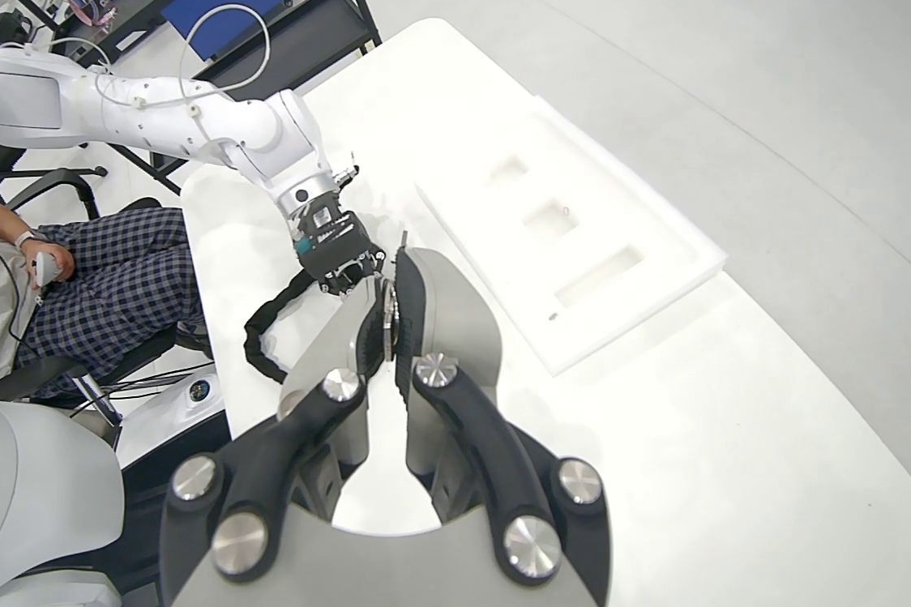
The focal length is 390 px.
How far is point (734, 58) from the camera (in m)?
1.15
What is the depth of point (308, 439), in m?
0.07
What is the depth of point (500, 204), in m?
0.47
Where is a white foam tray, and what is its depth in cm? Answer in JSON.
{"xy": [575, 246], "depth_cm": 42.4}
